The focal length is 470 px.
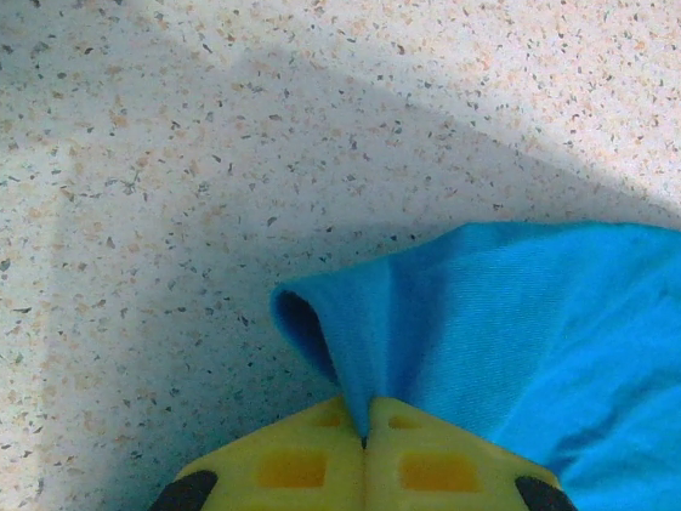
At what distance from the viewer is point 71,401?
17.2cm

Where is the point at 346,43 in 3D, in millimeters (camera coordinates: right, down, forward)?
(3, -87, 191)

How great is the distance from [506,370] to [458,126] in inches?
4.18

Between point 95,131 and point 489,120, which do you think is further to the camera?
point 489,120

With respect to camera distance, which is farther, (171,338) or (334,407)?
(171,338)

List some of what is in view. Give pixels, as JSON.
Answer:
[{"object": "fabric", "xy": [381, 324]}]

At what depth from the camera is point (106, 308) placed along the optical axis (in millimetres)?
173

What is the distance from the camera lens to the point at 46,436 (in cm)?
17.1

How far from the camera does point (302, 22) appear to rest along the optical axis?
0.19 m

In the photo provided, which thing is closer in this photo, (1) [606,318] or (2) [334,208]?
(2) [334,208]

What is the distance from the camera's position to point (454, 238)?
0.19 metres

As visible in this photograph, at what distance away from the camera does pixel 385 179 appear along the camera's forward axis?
19.8 cm

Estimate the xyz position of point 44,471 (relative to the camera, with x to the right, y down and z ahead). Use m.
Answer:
(-0.105, 0.077, 0.171)

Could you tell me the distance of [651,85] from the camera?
23.3 centimetres

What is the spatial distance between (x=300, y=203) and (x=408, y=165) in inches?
1.95

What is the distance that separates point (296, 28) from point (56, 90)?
0.295 feet

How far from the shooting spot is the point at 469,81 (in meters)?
0.21

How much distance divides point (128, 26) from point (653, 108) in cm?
24.6
